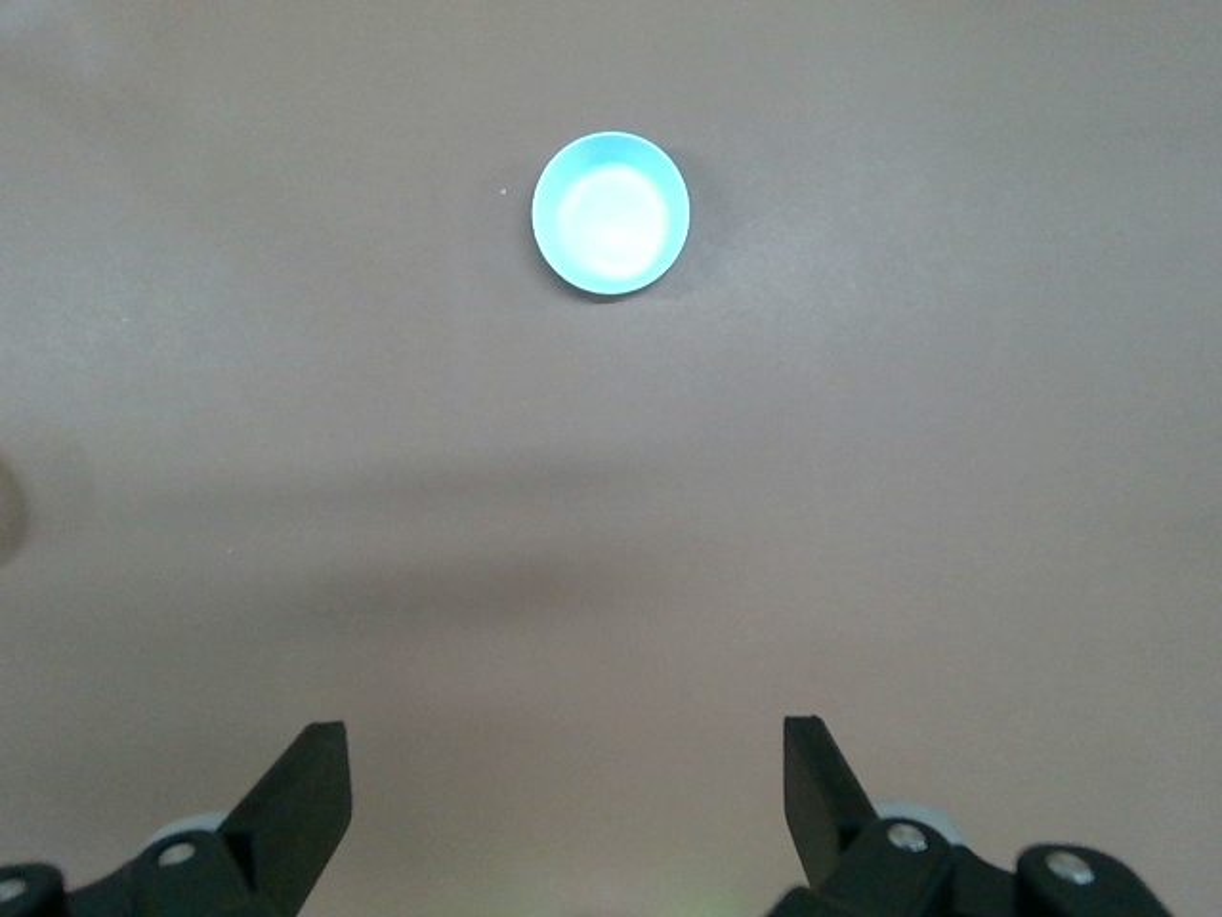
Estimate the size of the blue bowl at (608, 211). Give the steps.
Real span ≈ 12.5 cm
Opposite edges: (611, 132), (611, 295)
Span in pixels = 295 − 132 = 163 px
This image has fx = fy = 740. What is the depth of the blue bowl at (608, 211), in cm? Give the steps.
Distance = focal length × real span / span in pixels = 740 × 12.5 / 163 = 56.7 cm
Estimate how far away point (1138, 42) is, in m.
0.573
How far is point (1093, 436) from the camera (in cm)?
61.6
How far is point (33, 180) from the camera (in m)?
0.605
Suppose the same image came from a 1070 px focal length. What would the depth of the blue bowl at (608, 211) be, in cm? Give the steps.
Distance = focal length × real span / span in pixels = 1070 × 12.5 / 163 = 82.1 cm
